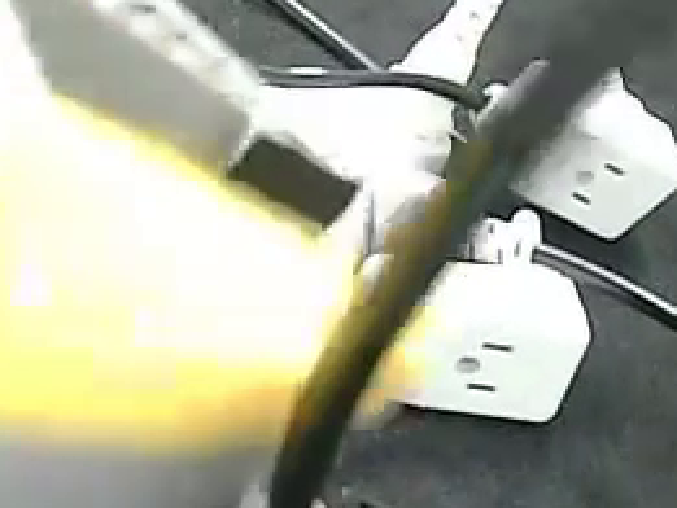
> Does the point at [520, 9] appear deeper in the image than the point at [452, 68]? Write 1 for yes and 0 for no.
1
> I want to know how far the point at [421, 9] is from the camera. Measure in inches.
15.1 inches
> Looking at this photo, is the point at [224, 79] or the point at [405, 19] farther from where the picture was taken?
the point at [405, 19]
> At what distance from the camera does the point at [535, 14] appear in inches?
15.5 inches
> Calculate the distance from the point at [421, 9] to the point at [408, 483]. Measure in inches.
7.3 inches
